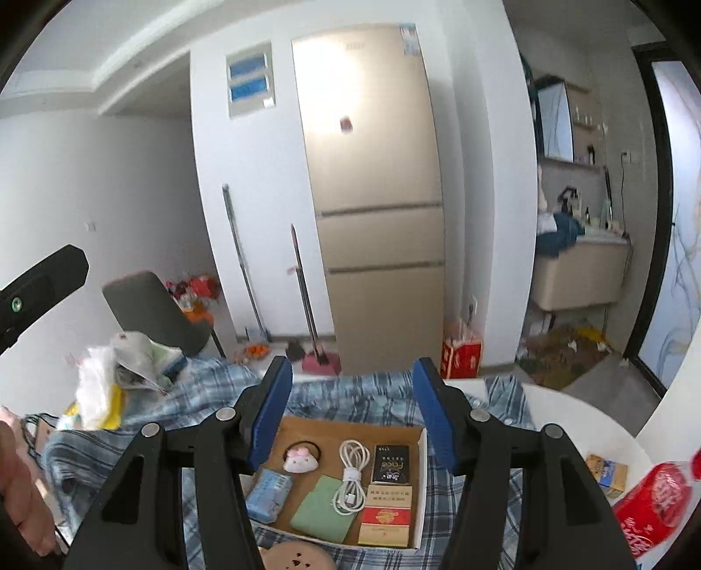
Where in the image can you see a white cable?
[350, 478]

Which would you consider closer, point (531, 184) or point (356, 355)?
point (531, 184)

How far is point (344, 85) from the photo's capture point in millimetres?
821

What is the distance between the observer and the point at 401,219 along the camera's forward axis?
103.0 cm

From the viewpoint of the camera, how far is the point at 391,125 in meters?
0.874

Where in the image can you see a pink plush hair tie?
(300,460)

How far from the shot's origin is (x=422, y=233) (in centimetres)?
104.0

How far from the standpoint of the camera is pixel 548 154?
1.174 metres

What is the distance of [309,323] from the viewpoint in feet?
4.903

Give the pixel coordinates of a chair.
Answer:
(153, 311)

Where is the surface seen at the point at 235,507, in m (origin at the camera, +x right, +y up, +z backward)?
(-0.025, -0.048, -0.042)

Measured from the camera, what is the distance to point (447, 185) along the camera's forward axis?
56.03 inches

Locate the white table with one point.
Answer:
(569,421)

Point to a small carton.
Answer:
[606, 475]

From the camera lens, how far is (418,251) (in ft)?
3.531

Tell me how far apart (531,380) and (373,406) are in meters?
1.336

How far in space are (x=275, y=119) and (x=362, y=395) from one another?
5.157 ft

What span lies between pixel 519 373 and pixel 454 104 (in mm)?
1634

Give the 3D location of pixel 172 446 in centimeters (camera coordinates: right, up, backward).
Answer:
(-5.4, -4.7, -5.9)

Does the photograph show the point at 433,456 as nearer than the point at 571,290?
Yes

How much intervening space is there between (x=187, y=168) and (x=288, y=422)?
3.578 m

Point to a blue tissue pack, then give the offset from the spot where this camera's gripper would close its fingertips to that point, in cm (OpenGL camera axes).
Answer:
[268, 488], offset (-10.6, -21.8, -14.1)

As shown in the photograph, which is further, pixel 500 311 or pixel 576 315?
pixel 576 315
